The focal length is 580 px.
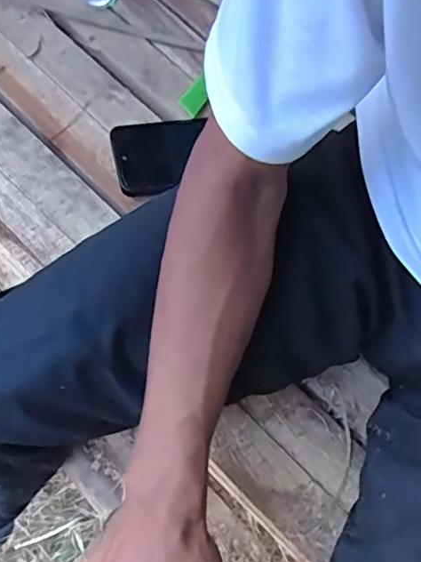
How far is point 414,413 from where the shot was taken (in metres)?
0.430

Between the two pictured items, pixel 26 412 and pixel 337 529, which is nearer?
pixel 26 412

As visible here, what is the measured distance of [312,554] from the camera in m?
0.444

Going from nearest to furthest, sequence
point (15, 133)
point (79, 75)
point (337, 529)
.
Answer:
1. point (337, 529)
2. point (15, 133)
3. point (79, 75)

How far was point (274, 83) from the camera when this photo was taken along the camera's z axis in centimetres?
31.1

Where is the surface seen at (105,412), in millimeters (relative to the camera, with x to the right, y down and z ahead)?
(-80, 99, 433)

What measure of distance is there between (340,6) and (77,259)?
266 millimetres

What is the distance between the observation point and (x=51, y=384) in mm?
406

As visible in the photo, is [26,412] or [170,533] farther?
[26,412]

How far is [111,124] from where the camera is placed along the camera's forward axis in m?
0.592

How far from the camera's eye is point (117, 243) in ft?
1.462

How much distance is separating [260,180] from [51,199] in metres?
0.240

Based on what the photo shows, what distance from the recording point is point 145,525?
35.9 centimetres

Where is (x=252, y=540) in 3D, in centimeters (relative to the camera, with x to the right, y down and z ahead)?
(3.9, 24.1, 53.0)

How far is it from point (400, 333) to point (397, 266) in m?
0.053

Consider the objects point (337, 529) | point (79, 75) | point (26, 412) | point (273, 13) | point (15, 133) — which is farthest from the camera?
point (79, 75)

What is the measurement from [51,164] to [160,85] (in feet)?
0.529

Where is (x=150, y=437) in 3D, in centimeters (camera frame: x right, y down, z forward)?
(-3.9, 10.2, 37.4)

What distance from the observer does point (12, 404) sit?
0.404 m

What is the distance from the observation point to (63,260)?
45.4cm

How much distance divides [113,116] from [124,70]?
0.215 ft

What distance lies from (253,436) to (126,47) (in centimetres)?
44.1

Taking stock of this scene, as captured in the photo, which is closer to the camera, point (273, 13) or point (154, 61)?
point (273, 13)
